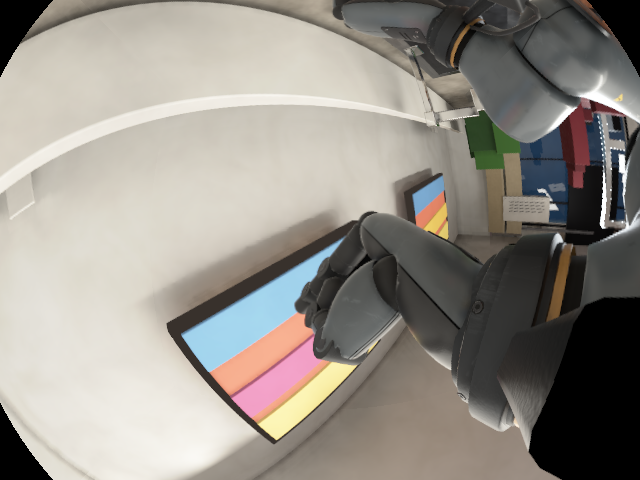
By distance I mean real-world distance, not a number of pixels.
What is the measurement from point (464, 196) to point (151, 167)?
13.546ft

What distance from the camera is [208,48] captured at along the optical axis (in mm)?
247

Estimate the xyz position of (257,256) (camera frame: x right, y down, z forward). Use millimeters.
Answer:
(-248, 65, 831)

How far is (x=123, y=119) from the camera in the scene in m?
0.191

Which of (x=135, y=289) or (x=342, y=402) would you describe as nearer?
(x=135, y=289)

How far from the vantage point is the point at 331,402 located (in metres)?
1.223

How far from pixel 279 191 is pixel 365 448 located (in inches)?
64.15

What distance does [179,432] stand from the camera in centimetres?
53.5

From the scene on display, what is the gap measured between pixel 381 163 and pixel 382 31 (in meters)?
1.404

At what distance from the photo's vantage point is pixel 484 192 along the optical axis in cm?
289.1

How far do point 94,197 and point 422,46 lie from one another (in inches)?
50.00

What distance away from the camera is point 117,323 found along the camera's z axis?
1.476 ft

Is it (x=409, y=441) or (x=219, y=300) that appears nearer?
(x=219, y=300)

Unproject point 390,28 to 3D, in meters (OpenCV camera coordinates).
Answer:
(0.063, -0.189, 0.119)

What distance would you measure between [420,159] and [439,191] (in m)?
0.391

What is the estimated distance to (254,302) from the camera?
0.655 meters

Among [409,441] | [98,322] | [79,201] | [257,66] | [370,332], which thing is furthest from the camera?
[409,441]

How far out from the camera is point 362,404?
1.276m

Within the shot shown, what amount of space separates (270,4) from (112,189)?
2.262 feet

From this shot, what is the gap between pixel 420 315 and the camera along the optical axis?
0.201 feet

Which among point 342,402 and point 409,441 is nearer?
point 409,441

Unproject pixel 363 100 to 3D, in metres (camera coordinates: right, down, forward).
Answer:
(0.134, -0.431, 0.563)

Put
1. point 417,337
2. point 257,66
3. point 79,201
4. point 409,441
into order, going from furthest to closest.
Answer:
point 409,441, point 79,201, point 257,66, point 417,337
